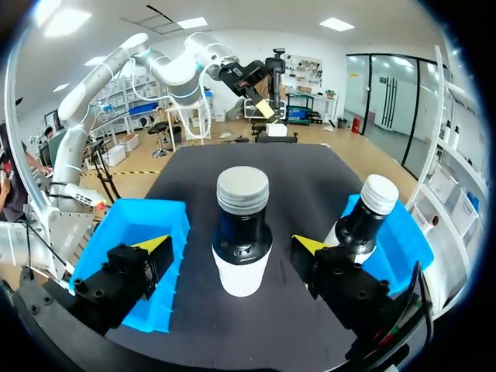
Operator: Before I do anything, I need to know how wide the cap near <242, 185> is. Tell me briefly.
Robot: The cap near <242, 185> measures 36 millimeters across.
